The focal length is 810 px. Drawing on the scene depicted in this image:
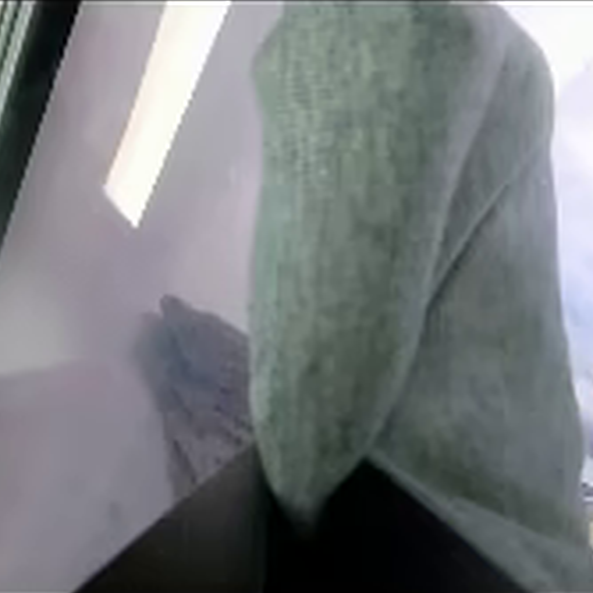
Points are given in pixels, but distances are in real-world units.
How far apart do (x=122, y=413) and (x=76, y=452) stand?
8.6cm

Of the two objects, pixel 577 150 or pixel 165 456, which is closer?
pixel 577 150

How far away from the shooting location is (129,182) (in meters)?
0.65

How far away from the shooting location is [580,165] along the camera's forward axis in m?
0.40

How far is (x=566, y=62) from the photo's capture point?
1.320ft

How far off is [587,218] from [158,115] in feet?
1.15

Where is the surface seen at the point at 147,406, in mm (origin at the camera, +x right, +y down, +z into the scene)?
(-121, 89, 655)

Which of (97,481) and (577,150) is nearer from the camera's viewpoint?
(577,150)

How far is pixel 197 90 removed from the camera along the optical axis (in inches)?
23.43

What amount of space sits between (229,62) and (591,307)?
1.009 feet

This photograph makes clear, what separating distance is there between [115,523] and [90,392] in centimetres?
11.7

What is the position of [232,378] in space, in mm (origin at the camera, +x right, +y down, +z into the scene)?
(-46, 59, 582)

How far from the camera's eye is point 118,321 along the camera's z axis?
67.4 cm

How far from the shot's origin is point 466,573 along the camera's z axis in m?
0.13

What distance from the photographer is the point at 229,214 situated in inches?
22.70

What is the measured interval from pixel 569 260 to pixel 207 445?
12.34 inches

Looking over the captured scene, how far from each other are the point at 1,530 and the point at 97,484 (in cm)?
19.4

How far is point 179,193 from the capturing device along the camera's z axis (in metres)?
0.61

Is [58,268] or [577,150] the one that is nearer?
[577,150]

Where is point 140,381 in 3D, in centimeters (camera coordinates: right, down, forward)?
(-12.7, 7.0, 65.8)

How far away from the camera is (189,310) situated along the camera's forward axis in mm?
611
